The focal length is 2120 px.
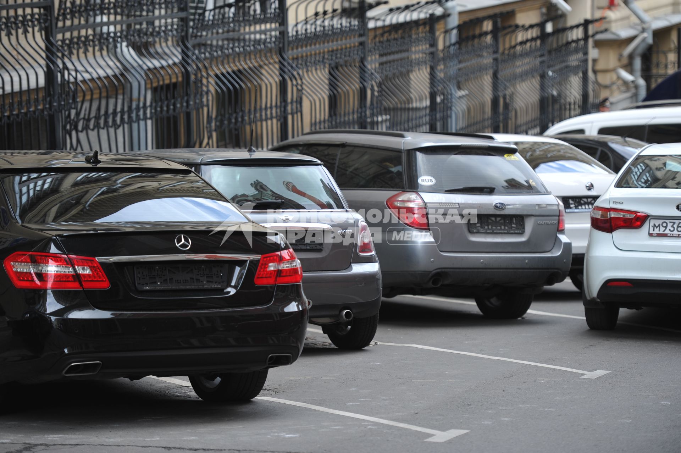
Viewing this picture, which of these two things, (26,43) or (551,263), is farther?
(26,43)

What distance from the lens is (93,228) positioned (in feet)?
34.7

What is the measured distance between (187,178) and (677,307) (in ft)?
19.2

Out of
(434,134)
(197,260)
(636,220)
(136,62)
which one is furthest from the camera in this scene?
(136,62)

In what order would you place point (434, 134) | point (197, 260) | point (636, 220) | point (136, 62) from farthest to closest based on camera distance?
point (136, 62), point (434, 134), point (636, 220), point (197, 260)

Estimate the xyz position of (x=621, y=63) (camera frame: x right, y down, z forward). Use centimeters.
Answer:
(815, -473, 6162)

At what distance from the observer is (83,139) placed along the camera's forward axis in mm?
27781

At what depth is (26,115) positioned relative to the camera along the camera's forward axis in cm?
2231

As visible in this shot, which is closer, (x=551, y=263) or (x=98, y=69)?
(x=551, y=263)

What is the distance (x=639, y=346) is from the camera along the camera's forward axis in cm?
1652

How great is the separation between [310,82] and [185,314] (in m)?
22.0

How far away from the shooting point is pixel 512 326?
19.0 m

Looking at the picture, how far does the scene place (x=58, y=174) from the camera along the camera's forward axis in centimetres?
1177

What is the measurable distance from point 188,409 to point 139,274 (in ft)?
5.64

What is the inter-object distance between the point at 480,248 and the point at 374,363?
125 inches

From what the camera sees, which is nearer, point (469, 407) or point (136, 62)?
point (469, 407)

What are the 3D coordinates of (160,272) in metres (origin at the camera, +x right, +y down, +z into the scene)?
(-0.90, 0.23, 10.63)

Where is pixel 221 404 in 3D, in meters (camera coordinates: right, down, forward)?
(-0.70, 1.04, 12.39)

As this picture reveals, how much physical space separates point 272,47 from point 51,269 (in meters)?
19.7

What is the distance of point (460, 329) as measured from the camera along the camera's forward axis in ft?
60.9

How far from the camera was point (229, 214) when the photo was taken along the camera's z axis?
38.5 feet

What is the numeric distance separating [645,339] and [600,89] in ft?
142

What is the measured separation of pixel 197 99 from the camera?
27.0m
